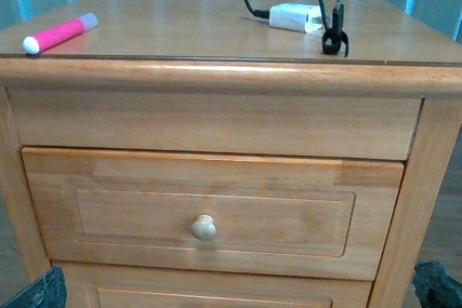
the white charger block at (x=298, y=17) horizontal side vs hand = right
end effector approach distance the white charger block at (x=298, y=17) = 39.9 centimetres
